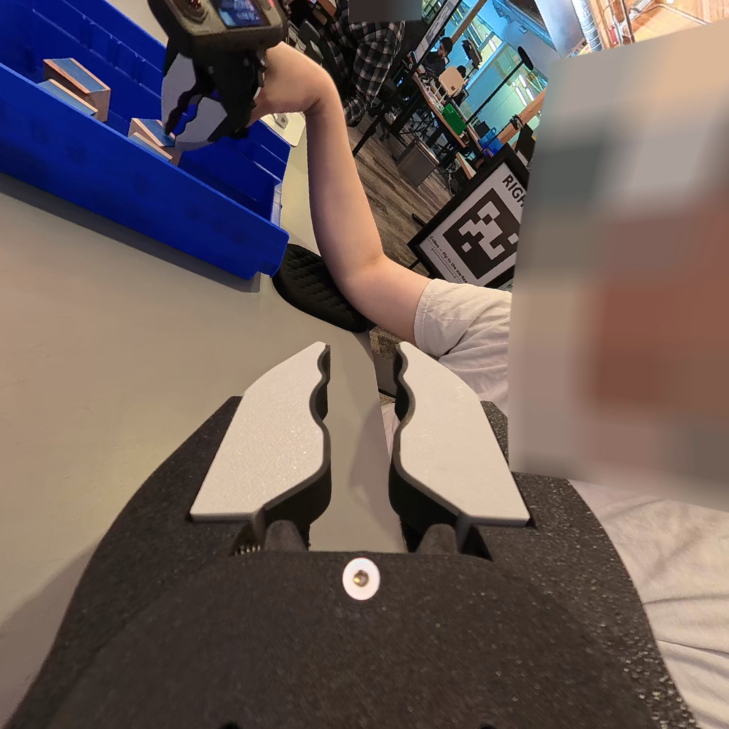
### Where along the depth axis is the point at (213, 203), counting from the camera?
Looking through the camera, the point at (213, 203) is about 314 mm away.

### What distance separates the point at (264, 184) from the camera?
The point at (264, 184) has a depth from the camera of 487 mm.

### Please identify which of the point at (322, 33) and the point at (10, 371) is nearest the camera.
The nearer to the camera, of the point at (322, 33) and the point at (10, 371), is the point at (10, 371).

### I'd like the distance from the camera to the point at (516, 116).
The point at (516, 116) has a depth from the camera of 4640 mm.

